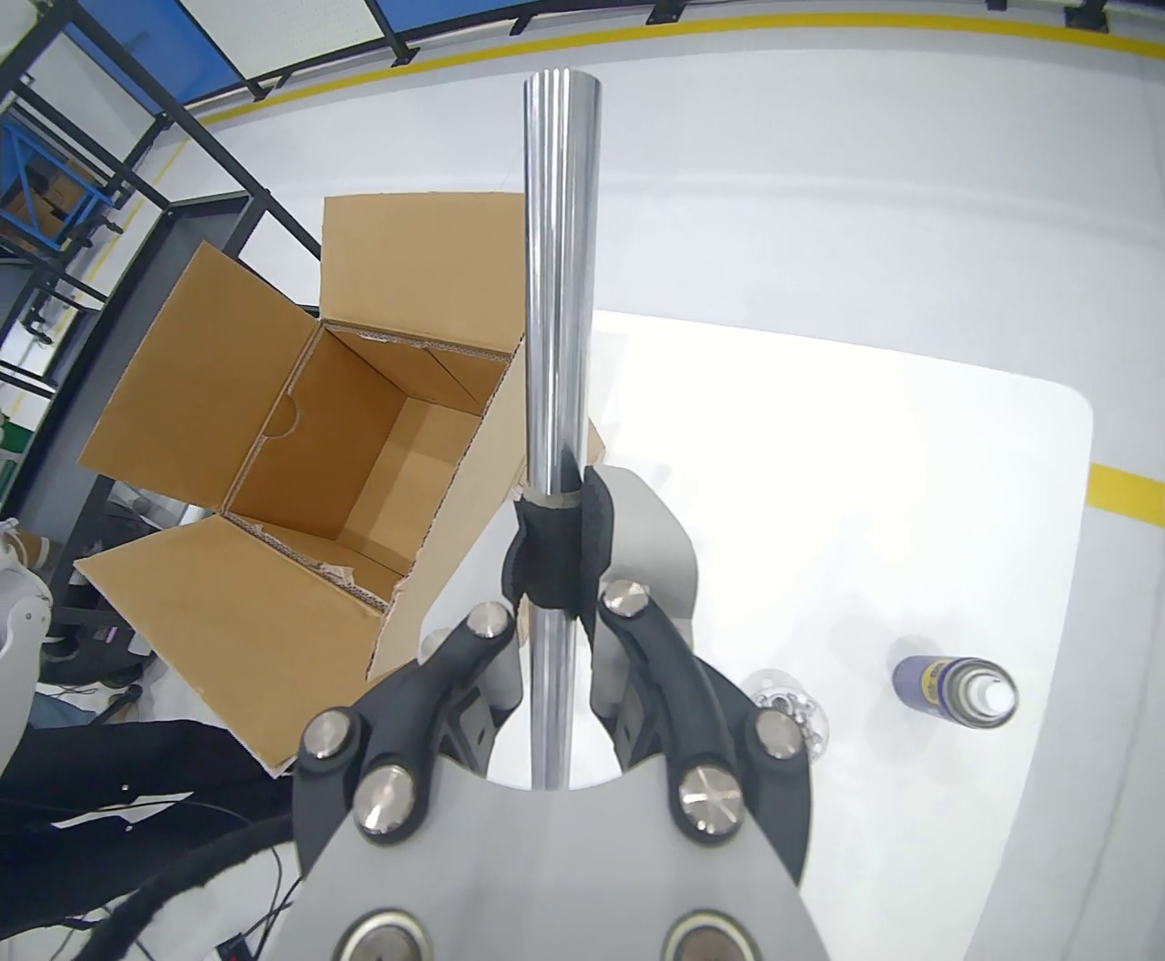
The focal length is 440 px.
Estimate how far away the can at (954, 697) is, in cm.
26.8
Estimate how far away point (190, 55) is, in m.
2.33
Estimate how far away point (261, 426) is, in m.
0.46
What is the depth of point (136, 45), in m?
2.29
